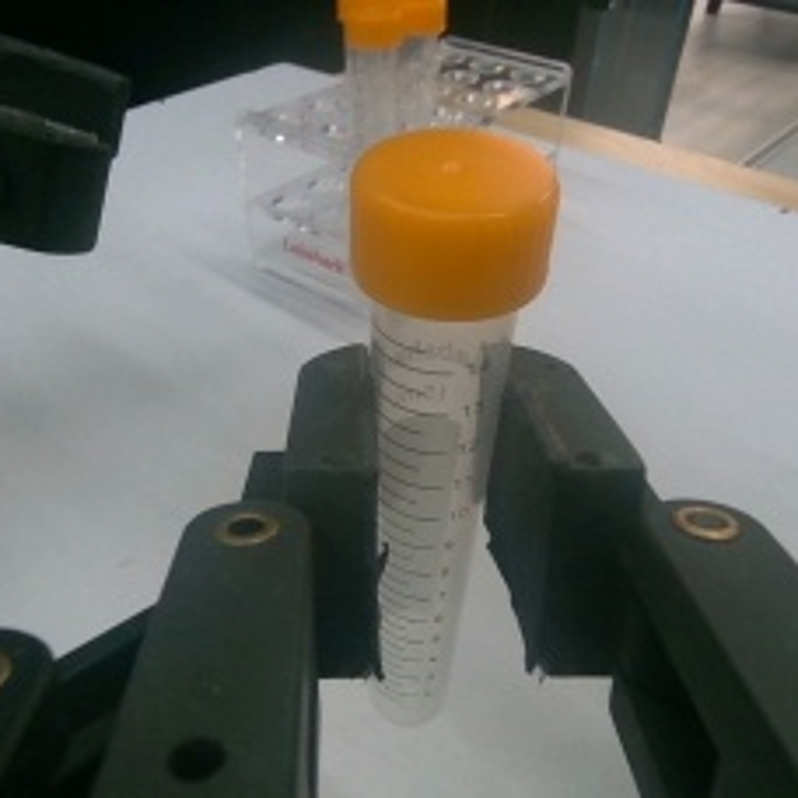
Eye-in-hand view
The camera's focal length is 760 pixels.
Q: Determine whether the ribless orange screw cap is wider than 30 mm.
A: Nope.
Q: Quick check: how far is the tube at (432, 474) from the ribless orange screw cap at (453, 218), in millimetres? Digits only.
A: 32
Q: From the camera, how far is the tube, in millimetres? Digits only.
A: 84
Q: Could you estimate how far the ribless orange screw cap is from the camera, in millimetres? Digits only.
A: 61
